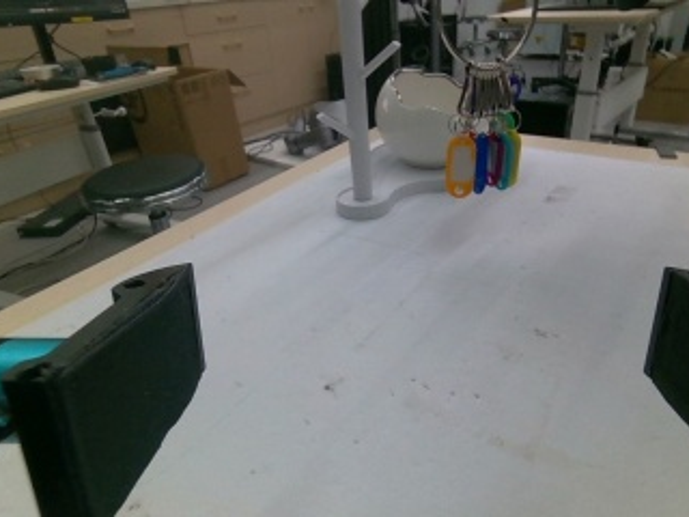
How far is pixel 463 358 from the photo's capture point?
0.296 meters

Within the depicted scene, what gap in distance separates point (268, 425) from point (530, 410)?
0.149m

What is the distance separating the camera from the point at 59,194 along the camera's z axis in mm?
2141

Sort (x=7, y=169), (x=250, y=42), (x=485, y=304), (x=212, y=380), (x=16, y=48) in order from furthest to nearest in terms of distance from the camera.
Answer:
1. (x=250, y=42)
2. (x=16, y=48)
3. (x=7, y=169)
4. (x=485, y=304)
5. (x=212, y=380)

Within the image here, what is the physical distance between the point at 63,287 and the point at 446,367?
0.375 metres

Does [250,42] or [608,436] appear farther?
[250,42]

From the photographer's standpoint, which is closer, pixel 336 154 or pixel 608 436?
pixel 608 436

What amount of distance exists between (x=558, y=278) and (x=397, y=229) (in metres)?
0.159

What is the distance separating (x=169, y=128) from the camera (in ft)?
7.232

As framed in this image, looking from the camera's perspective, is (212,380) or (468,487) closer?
(468,487)

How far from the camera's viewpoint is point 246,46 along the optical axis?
110.94 inches

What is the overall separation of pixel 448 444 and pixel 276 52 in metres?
3.104

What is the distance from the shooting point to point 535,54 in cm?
353.5

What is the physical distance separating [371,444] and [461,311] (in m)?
0.129

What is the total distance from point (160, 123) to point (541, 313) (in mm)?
2229

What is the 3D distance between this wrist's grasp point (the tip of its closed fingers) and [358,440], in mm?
167

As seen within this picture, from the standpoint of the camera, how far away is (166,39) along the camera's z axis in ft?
8.121

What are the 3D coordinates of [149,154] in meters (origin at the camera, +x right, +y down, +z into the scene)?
(-0.951, -0.514, 2.359)

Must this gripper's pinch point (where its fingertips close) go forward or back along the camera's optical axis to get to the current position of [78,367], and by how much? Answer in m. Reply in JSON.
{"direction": "back", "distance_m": 0.056}

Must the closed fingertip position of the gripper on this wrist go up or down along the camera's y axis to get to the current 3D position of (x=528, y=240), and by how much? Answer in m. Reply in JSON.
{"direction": "up", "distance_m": 0.024}

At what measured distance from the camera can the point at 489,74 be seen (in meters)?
0.337

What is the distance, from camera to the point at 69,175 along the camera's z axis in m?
1.930

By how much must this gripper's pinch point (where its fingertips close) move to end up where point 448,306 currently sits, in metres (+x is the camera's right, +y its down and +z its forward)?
(0.061, 0.029, 0.232)

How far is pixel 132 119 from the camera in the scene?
89.91 inches

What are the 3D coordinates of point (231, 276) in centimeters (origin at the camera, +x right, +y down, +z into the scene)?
(-9.7, 1.6, 41.1)

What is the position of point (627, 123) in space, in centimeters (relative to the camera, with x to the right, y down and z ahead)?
(154.9, -73.7, 243.9)

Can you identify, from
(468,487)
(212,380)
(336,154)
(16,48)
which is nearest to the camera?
(468,487)
